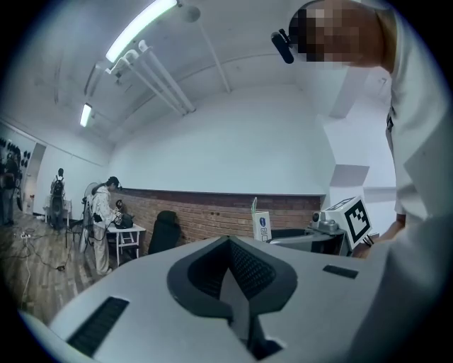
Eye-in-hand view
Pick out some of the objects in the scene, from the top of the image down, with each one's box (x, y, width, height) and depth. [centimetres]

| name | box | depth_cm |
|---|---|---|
| white carton | [251, 198, 21, 44] | 15.6 |
| black office chair | [148, 211, 32, 44] | 121.6 |

